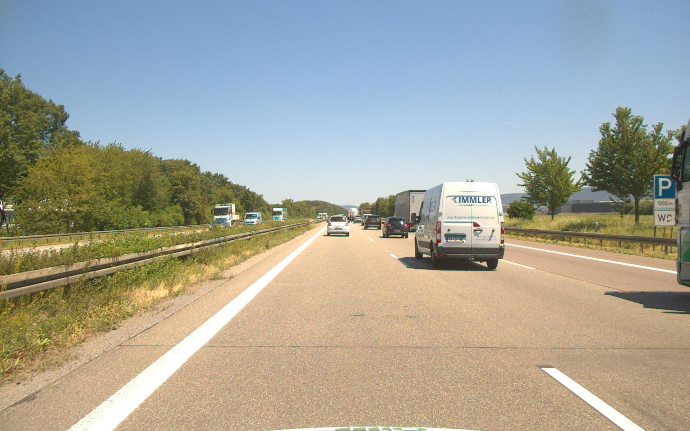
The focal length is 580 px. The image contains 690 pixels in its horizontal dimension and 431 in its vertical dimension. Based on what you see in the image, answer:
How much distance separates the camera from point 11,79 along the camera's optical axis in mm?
64985

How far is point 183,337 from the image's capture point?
7.03 meters

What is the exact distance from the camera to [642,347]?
22.2ft

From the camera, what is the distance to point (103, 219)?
2567 inches

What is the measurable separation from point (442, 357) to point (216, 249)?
13.1 meters

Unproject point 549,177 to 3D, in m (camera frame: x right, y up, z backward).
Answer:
(17.64, 2.94, -51.45)

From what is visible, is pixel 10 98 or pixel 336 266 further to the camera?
pixel 10 98

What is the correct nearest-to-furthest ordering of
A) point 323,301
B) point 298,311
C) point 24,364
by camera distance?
point 24,364 → point 298,311 → point 323,301

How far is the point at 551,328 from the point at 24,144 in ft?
228

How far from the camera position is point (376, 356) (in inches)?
246

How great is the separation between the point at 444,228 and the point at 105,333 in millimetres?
10168

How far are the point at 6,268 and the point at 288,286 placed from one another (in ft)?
17.8

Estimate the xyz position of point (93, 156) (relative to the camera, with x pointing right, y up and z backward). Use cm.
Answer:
(-2889, 592, -6528)

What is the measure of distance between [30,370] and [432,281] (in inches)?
358

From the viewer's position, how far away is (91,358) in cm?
637

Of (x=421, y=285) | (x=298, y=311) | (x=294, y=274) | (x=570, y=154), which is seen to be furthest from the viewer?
(x=570, y=154)

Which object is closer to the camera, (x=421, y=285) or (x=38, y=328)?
(x=38, y=328)

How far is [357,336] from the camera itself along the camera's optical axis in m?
7.27

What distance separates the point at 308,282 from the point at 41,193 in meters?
56.6

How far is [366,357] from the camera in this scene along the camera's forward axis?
6.08 m

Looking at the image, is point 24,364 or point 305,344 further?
point 305,344

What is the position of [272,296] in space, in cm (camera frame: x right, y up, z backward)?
(-144, -148, -1063)

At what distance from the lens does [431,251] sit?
60.7 feet
